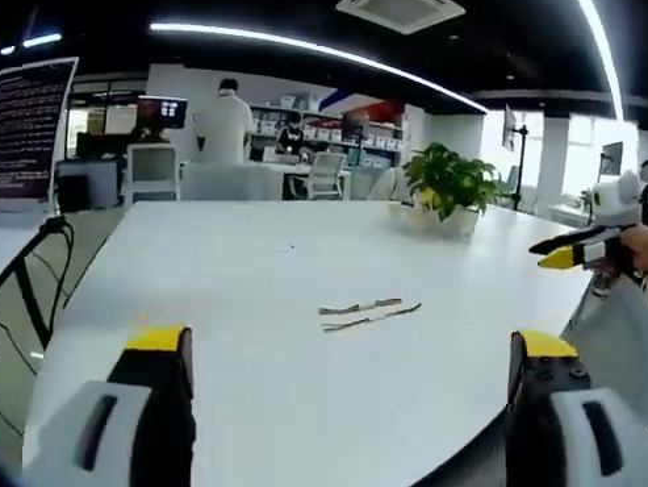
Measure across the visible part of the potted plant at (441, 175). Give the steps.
Actual size ≈ 32.1 cm
Endpoints: (415, 155), (485, 210)
Size in pixels = sqrt((485 - 415)^2 + (210 - 155)^2) = 89 px
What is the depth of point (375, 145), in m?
6.099
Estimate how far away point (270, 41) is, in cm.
401.9
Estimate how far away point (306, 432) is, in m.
0.196
